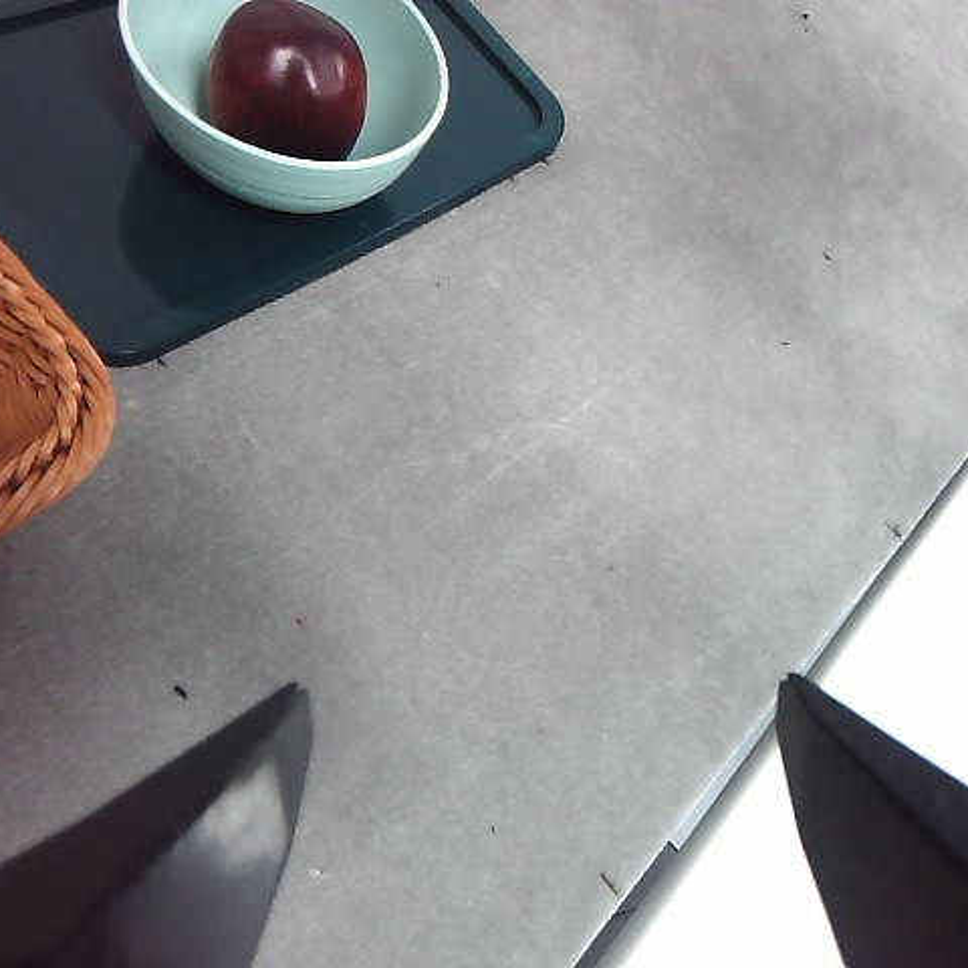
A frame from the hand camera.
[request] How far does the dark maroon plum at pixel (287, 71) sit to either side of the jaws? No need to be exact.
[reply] 10 centimetres left
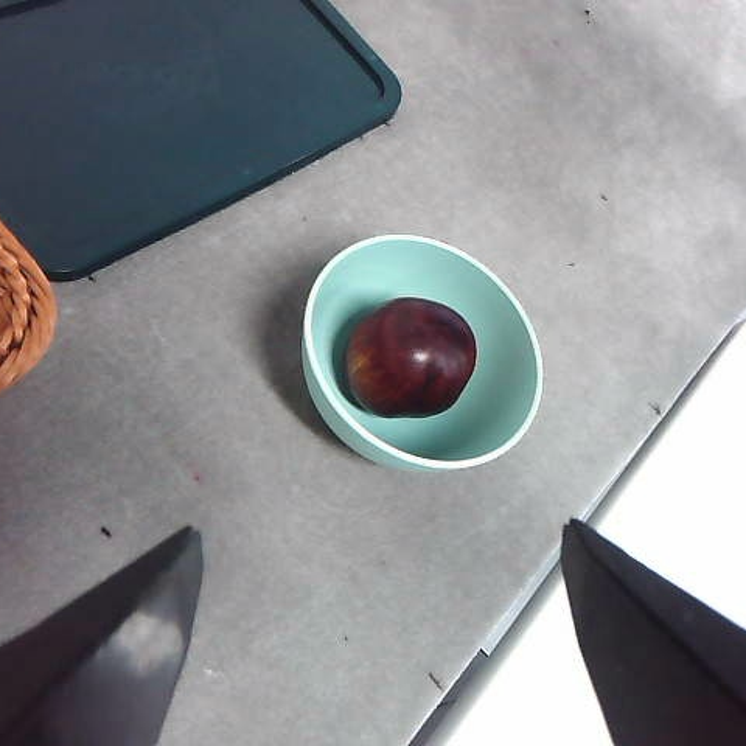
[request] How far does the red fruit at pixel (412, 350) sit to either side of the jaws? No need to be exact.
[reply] 1 centimetre right
